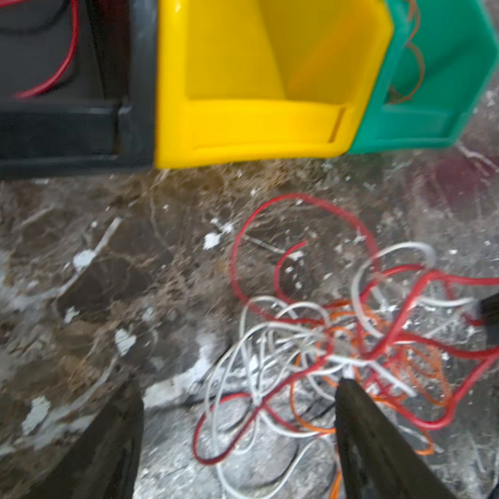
In a 1x2 grid whose cells are indexed by increasing x, which cell contains the green bin at (455, 38), column 1 or column 0? -> column 1
Which side of the image centre has room free of the green bin at (455, 38), left or right? -> left
